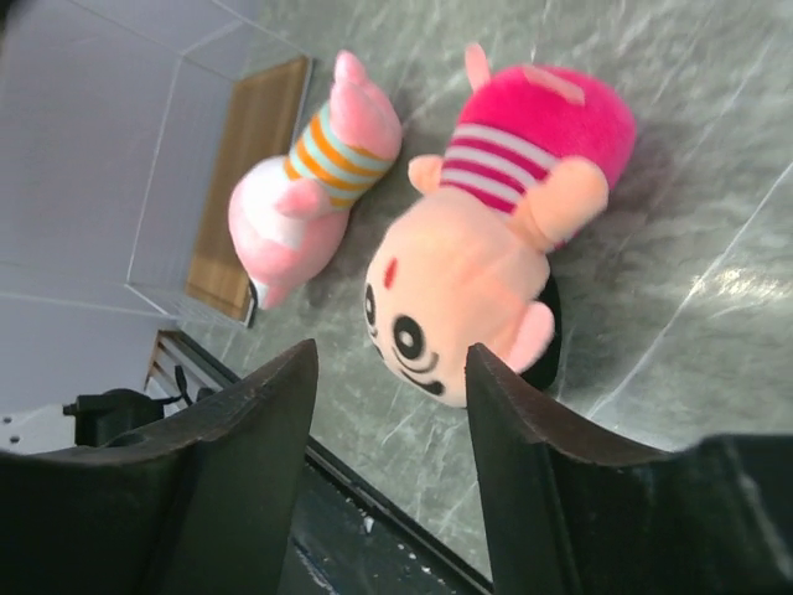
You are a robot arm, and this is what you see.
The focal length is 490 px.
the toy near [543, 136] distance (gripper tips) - 5.2 inches
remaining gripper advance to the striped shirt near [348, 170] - 8.1 inches
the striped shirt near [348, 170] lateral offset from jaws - 1.4 inches left
